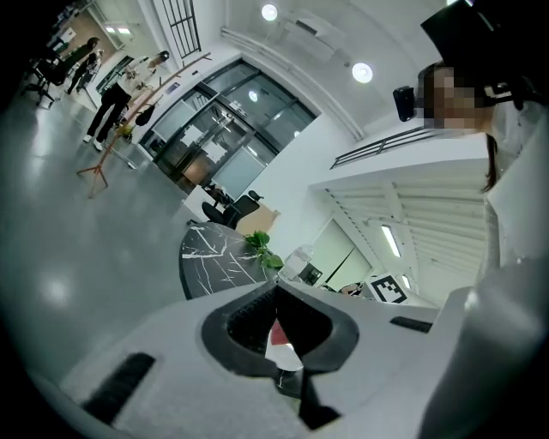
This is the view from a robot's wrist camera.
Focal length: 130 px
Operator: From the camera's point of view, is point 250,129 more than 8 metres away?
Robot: No
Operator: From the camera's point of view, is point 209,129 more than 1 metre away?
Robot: Yes
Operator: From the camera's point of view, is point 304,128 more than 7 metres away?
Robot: No
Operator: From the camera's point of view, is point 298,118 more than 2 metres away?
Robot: Yes
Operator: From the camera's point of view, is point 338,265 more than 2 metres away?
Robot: Yes
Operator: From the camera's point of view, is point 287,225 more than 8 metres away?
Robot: No
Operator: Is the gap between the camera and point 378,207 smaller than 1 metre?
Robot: No
